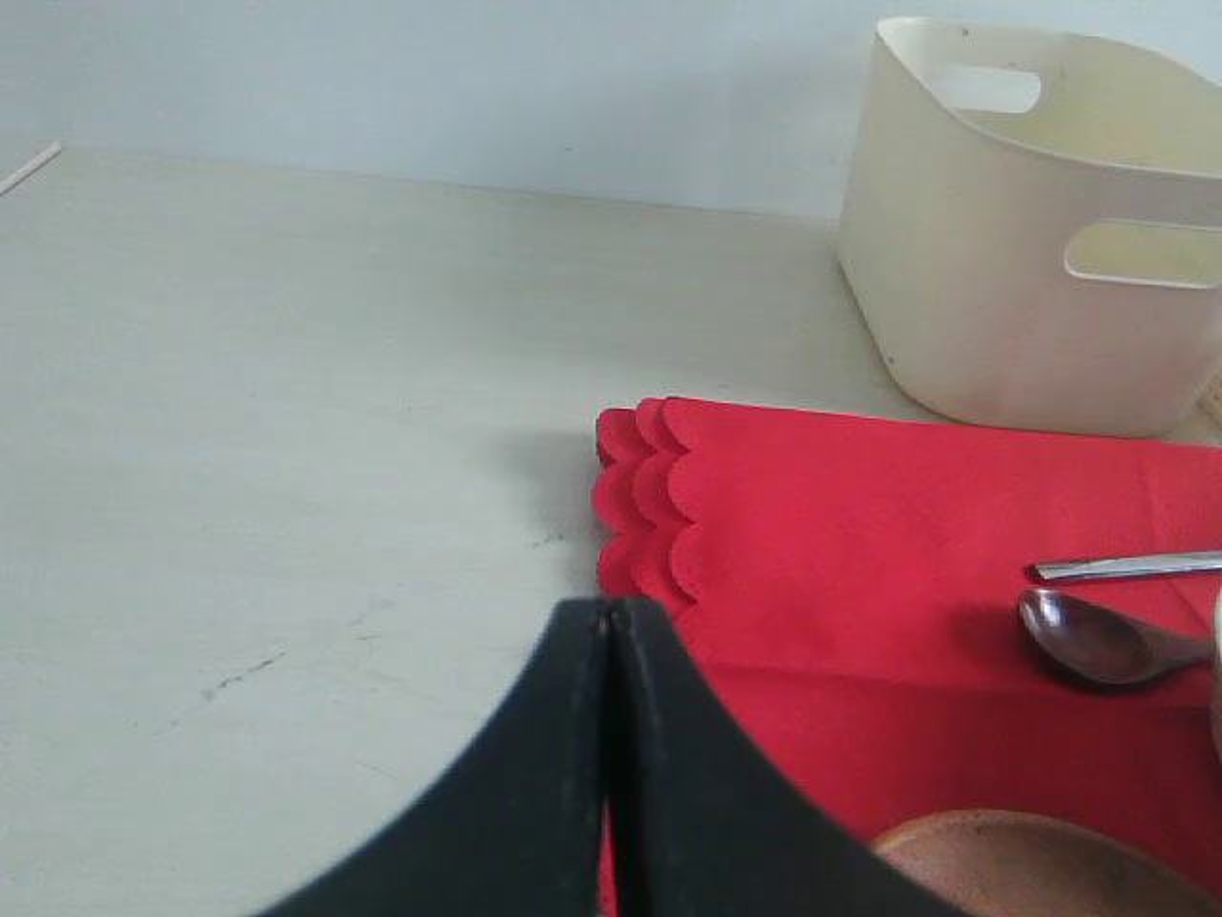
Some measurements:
Prompt: If the image were mistakenly rotated 180 degrees, which side of centre would the tall cream plastic bin near (1033, 253) land on, right or left?
[A] left
[B] right
Response: A

Prompt: If someone blew on the tall cream plastic bin near (1033, 253) from the side facing the middle of the photo, which way would it drift in the image, left or right?
[A] right
[B] left
Response: A

Prompt: If one arm comes in from the left edge of the photo and another from the right, which arm is nearer to the plate near (999, 864), left or right?
[A] left
[B] right
Response: B

